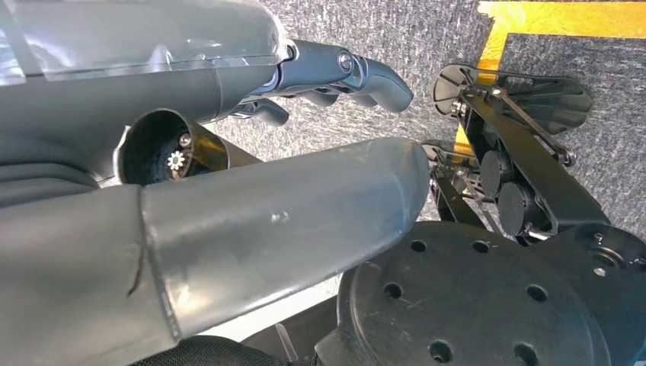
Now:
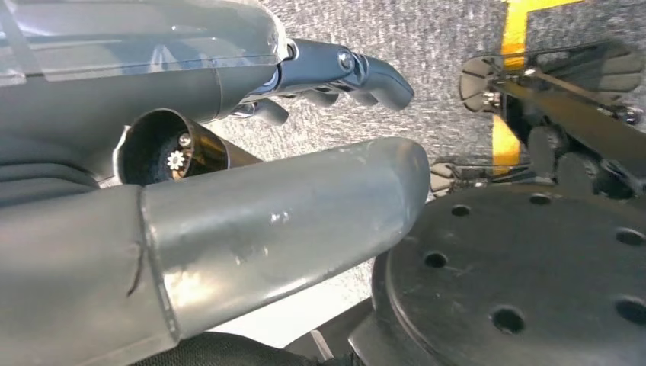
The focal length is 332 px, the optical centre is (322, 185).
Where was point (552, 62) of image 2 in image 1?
[519, 85]
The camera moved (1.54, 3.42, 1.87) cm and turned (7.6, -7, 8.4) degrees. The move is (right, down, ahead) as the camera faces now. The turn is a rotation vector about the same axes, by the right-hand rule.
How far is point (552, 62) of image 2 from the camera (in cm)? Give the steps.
In image 1: (519, 85)
Lens distortion: small
With the camera's turn undone = (519, 85) rotated by (-7.6, 7, -8.4) degrees = (554, 94)
Disparity in y = 94 − 62 = 32 px
Pixels from centre = 94 − 185 = -91 px
Depth = (focal length × move down − pixels from centre × move ahead) / disparity = (332 × 3.42 − (-91) × 1.87) / 32 = (1135.44 − (-170.17)) / 32 = 1305.61 / 32 = 40.8 cm
